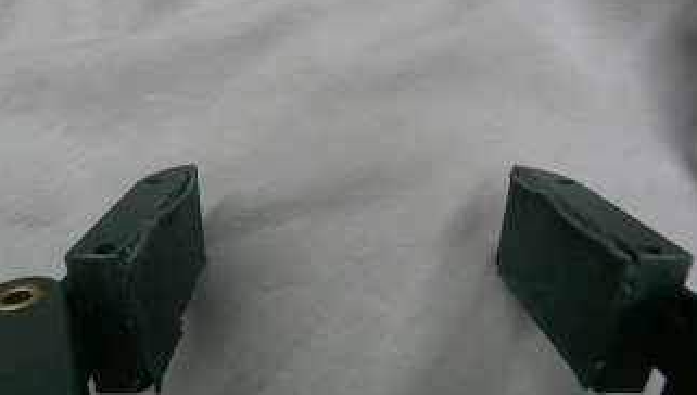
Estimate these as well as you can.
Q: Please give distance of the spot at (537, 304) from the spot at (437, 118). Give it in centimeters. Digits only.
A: 8
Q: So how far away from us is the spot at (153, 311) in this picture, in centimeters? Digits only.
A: 8
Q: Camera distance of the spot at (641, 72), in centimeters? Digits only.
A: 17
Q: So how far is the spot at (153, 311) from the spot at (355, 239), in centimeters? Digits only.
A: 7
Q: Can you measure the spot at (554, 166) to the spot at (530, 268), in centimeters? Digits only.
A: 6
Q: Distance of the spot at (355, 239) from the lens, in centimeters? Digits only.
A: 14
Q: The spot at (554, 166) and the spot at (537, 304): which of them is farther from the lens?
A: spot at (554, 166)
